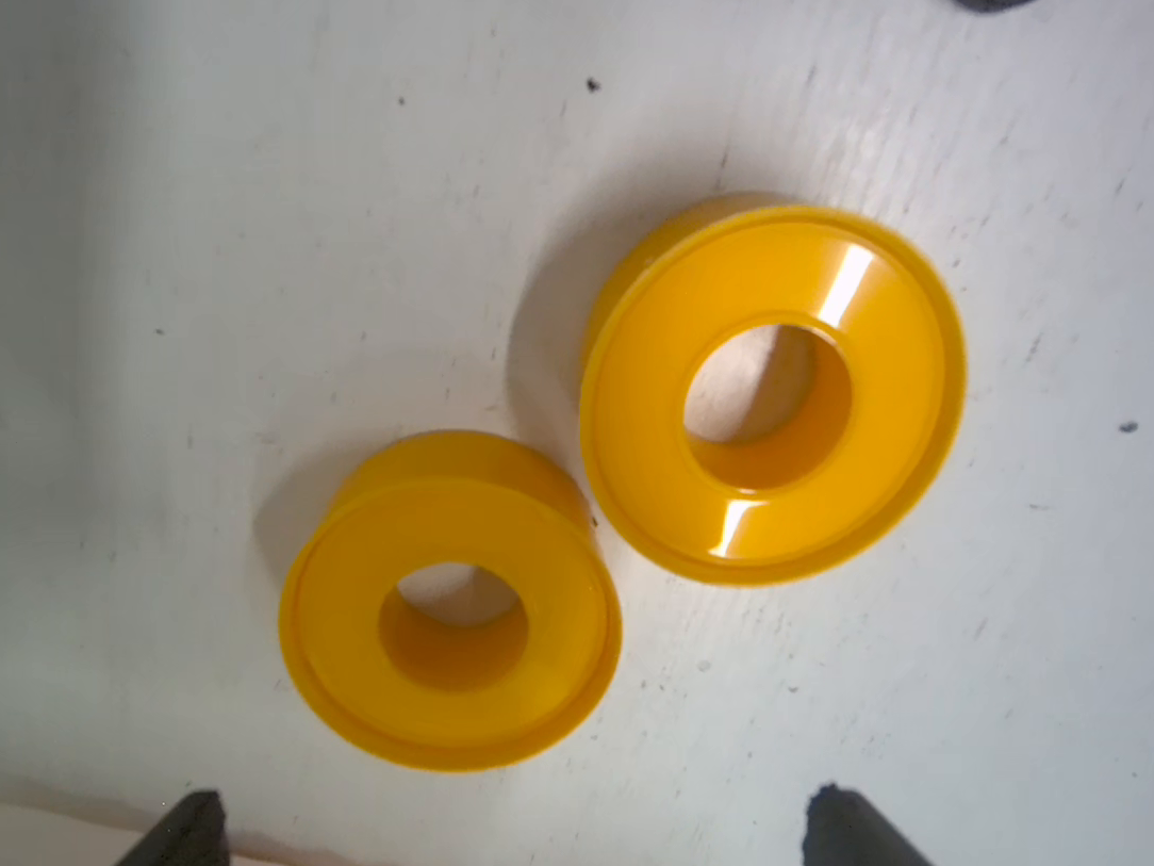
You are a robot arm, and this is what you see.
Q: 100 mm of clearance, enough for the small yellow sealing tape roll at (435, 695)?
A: yes
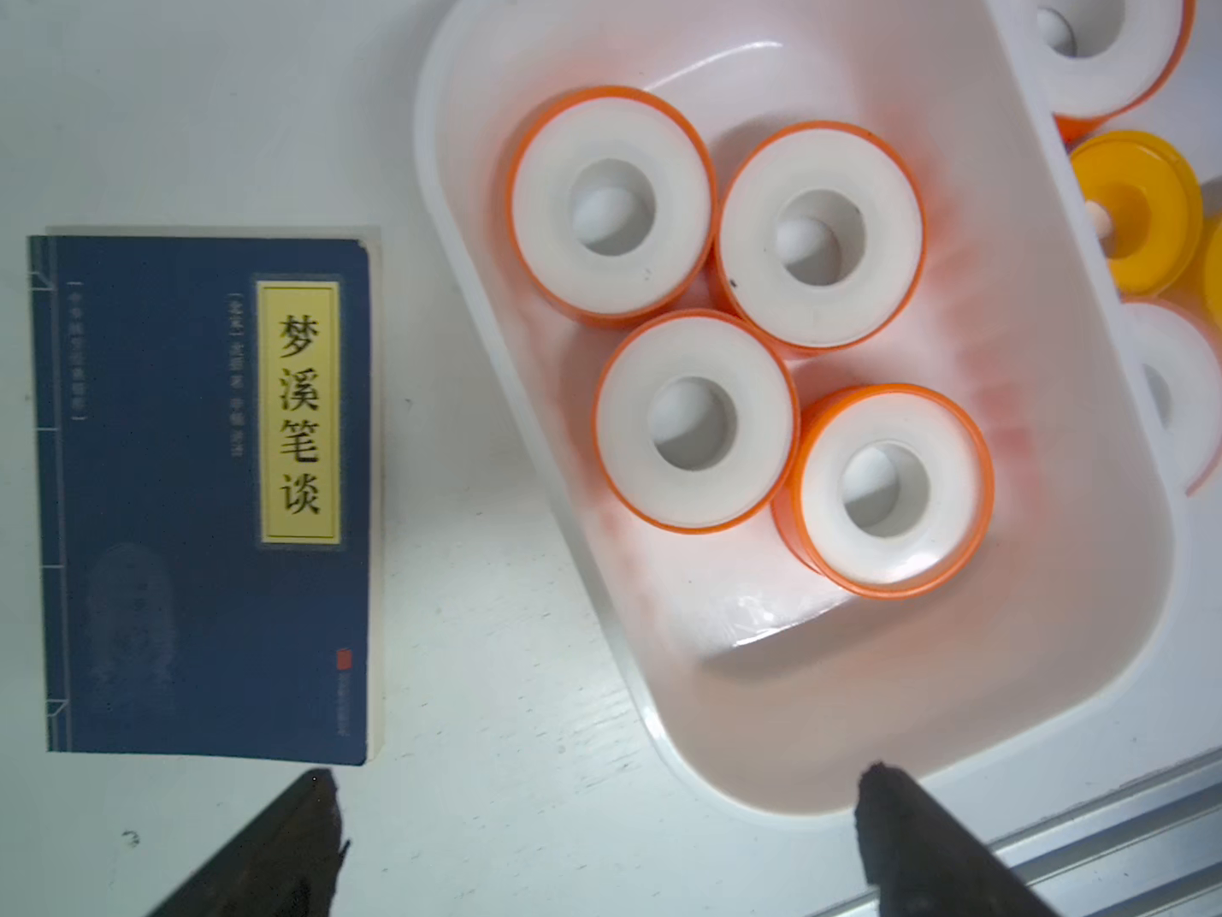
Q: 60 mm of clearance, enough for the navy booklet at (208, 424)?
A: no
